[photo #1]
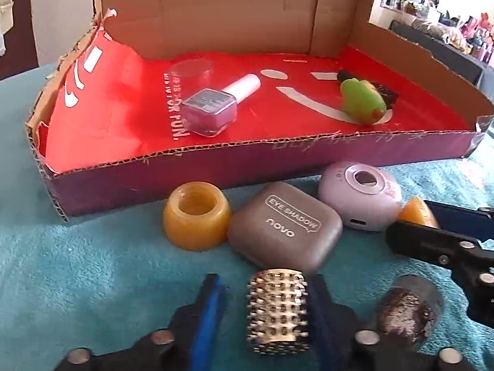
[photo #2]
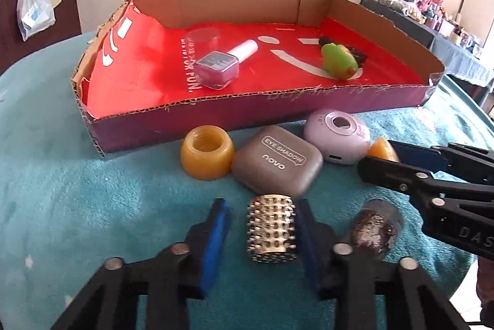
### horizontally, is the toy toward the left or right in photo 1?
right

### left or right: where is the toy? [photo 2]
right

